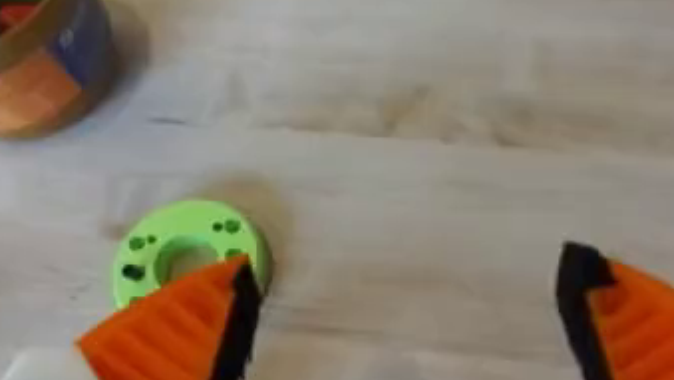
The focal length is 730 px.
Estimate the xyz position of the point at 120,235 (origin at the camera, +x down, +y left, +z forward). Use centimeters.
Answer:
(3.0, 13.7, 47.3)

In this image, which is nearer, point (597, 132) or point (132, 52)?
point (597, 132)

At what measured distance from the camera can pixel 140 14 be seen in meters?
0.561

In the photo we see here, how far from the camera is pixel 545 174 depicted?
1.473ft

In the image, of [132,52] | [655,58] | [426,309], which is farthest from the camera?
[132,52]

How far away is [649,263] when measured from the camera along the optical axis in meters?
0.412

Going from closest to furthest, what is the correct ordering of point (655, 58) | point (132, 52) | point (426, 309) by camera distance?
point (426, 309)
point (655, 58)
point (132, 52)

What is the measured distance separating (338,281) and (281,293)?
0.035 meters

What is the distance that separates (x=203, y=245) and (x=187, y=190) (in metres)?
0.053

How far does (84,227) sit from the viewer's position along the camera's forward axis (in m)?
0.480

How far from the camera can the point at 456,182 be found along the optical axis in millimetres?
456

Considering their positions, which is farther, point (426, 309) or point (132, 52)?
point (132, 52)

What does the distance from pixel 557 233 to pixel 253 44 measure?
0.253 meters

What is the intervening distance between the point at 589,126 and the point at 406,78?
0.412 feet

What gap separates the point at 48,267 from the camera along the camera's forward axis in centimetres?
47.0

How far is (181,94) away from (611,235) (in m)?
0.302

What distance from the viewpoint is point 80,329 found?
0.447 meters

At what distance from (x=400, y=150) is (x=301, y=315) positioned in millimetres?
125

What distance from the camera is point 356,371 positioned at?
1.346ft

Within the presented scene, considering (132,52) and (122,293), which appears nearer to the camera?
(122,293)

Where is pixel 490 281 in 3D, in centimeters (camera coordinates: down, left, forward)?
(5.4, -9.0, 42.2)

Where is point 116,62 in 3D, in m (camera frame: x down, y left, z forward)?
(-0.090, 0.156, 0.540)

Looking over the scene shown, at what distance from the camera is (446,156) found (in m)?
0.466
